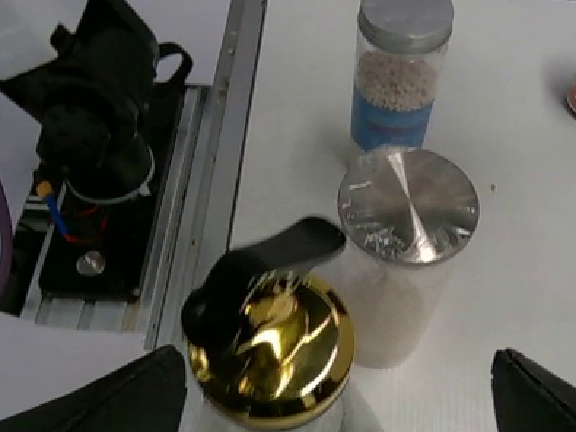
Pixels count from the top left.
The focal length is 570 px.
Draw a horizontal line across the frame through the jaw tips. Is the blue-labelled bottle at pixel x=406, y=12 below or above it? In the frame, the blue-labelled bottle at pixel x=406, y=12 is above the jaw tips.
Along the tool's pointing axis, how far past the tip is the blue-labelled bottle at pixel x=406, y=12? About 27.1 cm along the axis.
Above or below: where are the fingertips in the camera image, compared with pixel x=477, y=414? In the camera image, the fingertips are above pixel x=477, y=414.
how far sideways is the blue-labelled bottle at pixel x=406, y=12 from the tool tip About 3.1 cm right, I think.
